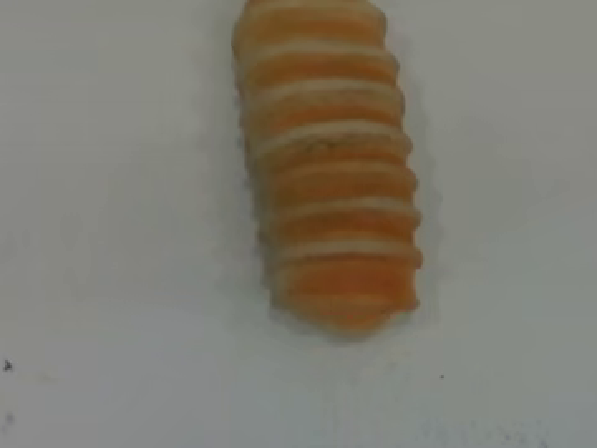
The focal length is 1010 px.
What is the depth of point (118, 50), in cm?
40.0
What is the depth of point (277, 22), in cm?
34.6
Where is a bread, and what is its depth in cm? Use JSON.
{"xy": [334, 181], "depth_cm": 33.9}
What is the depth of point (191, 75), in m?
0.402
